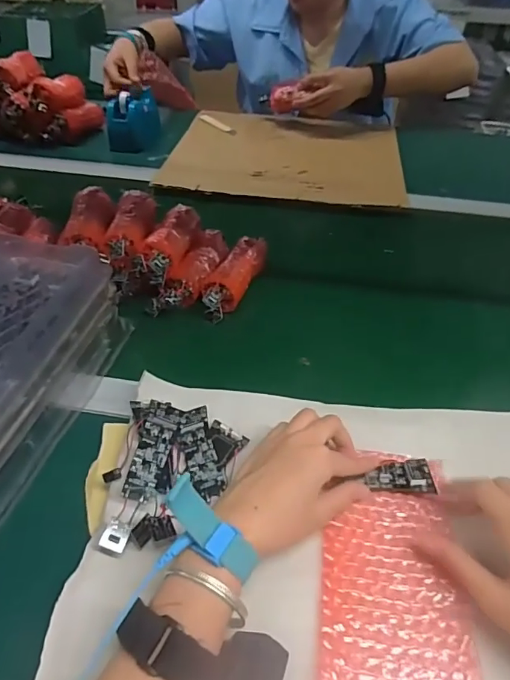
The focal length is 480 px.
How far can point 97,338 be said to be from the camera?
0.452 meters

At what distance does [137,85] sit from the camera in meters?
0.863

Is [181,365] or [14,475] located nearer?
[14,475]

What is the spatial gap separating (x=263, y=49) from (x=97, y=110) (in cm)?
38.6

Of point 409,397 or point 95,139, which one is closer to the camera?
point 409,397

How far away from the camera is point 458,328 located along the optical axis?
1.912ft

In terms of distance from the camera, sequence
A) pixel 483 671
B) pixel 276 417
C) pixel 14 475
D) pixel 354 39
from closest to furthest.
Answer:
pixel 483 671 < pixel 14 475 < pixel 276 417 < pixel 354 39

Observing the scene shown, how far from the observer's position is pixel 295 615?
31.1 cm

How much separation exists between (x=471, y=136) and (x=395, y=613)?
1213 millimetres

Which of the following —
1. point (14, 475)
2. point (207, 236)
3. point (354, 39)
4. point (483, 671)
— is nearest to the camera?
point (483, 671)

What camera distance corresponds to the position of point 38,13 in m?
2.176

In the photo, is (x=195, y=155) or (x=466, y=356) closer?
(x=466, y=356)

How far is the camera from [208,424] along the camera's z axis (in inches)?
15.85

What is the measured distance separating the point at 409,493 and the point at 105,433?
0.821 ft

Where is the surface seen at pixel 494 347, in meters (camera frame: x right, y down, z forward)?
(0.282, 0.009, 0.560)

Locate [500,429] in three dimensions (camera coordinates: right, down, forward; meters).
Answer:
(0.212, 0.077, 0.411)

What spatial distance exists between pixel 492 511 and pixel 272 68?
1.013 meters

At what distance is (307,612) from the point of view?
31.2 cm

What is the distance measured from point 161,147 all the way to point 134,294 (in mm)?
425

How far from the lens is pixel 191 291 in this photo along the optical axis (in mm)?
528

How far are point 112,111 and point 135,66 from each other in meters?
0.137

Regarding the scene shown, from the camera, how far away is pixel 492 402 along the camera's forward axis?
556 mm

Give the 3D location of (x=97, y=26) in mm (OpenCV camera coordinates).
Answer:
(-755, -1501, 2278)
